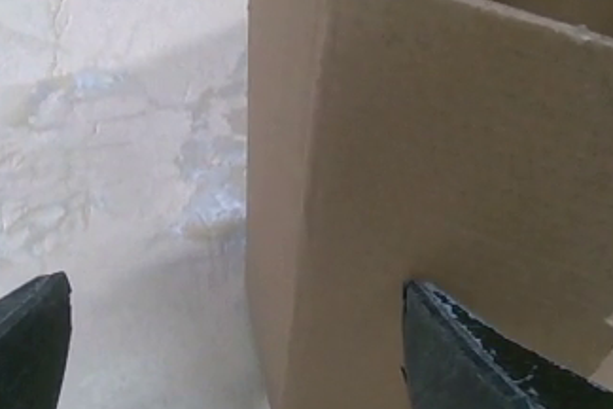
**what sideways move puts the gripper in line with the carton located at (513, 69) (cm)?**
Roughly 4.2 cm right.

